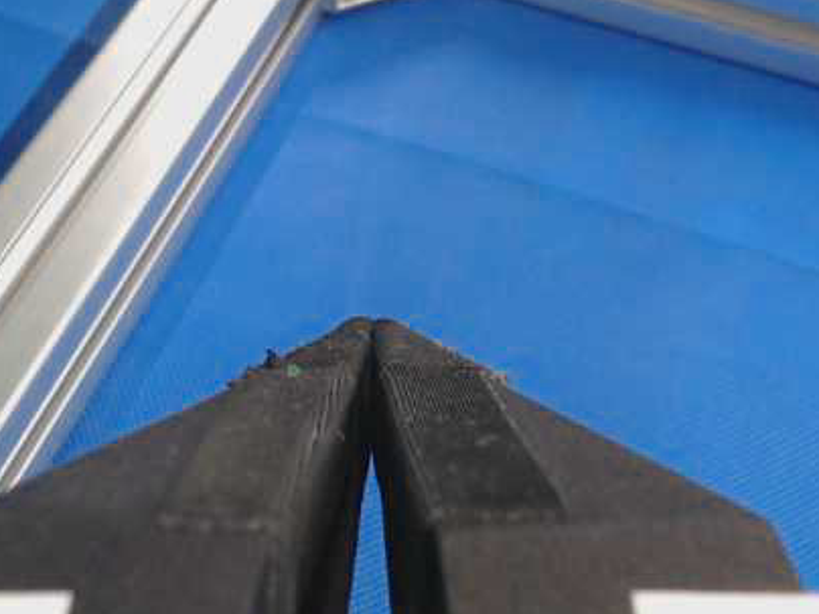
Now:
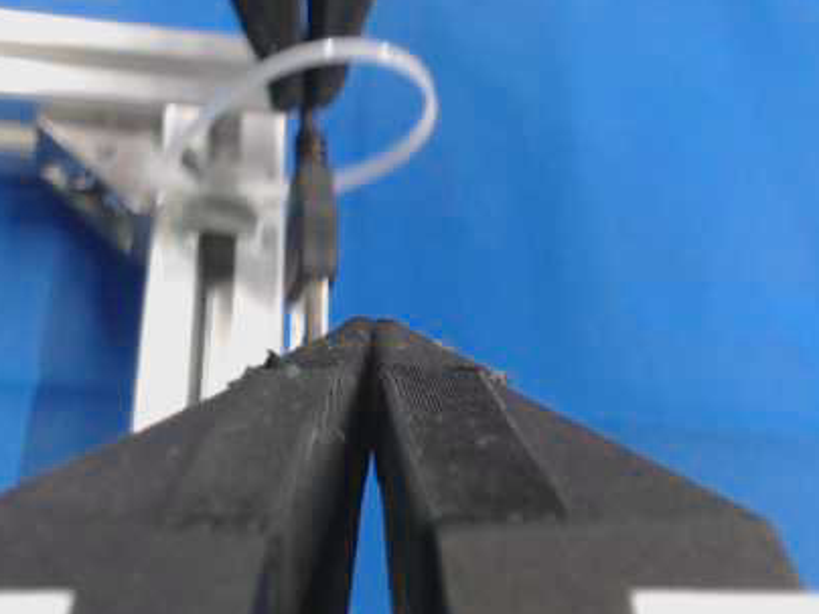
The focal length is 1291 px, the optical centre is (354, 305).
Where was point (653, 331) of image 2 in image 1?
out of view
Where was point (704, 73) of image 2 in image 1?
out of view
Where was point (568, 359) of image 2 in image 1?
out of view
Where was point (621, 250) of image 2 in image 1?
out of view
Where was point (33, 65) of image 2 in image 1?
out of view
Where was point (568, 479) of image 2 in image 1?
on the gripper
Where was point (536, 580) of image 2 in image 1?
on the gripper
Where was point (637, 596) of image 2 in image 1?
on the gripper
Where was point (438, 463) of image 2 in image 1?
on the gripper
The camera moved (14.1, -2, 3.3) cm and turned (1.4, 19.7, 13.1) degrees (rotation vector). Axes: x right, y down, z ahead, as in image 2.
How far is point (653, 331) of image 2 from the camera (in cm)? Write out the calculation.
In image 1: out of view, so can't triangulate
Depth ≈ 33.3 cm
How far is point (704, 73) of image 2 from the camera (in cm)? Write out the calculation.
In image 1: out of view, so can't triangulate
Depth ≈ 41.2 cm
